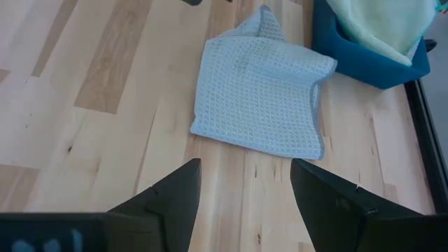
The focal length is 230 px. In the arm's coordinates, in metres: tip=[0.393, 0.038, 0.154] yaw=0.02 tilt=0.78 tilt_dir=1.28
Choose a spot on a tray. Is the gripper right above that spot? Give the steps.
Tray: pixel (364, 52)
Where the gripper would land: (191, 195)
Offset right in the image ≈ 0.241 m
Offset up in the image ≈ 0.208 m
Image right, in the arm's axes = (cos(yaw), sin(yaw)) = (cos(0.02), sin(0.02)) = (1.000, 0.020)
Image up, in the arm's axes = (-sin(yaw), cos(yaw)) = (-0.020, 1.000)
Move = offset right × image right + offset up × image up = 0.241 × (1.000, 0.020) + 0.208 × (-0.020, 1.000) = (0.237, 0.213) m
New position = tip + move = (0.393, 0.038) + (0.237, 0.213) = (0.630, 0.251) m
Distance to move = √(0.237² + 0.213²) = 0.319 m
Lined up (within 0.02 m)? 0.319 ≥ 0.02, so no
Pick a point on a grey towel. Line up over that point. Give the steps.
Grey towel: pixel (260, 98)
Where the gripper would land: (191, 195)
Offset right in the image ≈ 0.093 m
Offset up in the image ≈ 0.138 m
Image right, in the arm's axes = (cos(yaw), sin(yaw)) = (cos(0.02), sin(0.02)) = (1.000, 0.020)
Image up, in the arm's axes = (-sin(yaw), cos(yaw)) = (-0.020, 1.000)
Move = offset right × image right + offset up × image up = 0.093 × (1.000, 0.020) + 0.138 × (-0.020, 1.000) = (0.090, 0.140) m
New position = tip + move = (0.393, 0.038) + (0.090, 0.140) = (0.483, 0.178) m
Distance to move = √(0.090² + 0.140²) = 0.166 m
Already lined up (within 0.02 m)? 0.166 ≥ 0.02, so no
